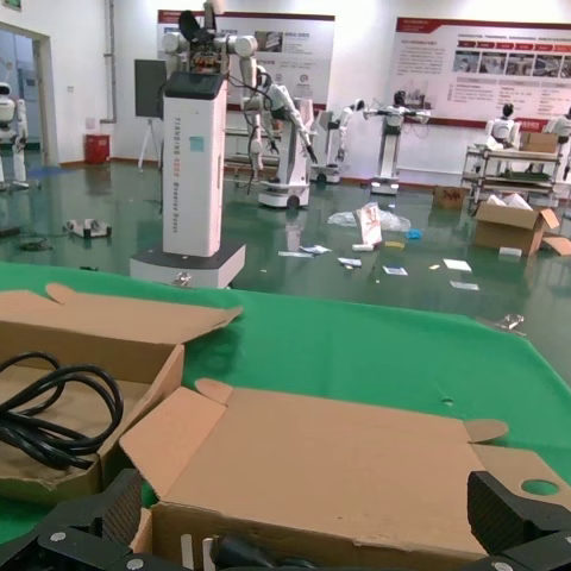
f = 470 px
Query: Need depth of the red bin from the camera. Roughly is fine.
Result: 686 cm
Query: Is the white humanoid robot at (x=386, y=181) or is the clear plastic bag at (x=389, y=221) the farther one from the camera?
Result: the white humanoid robot
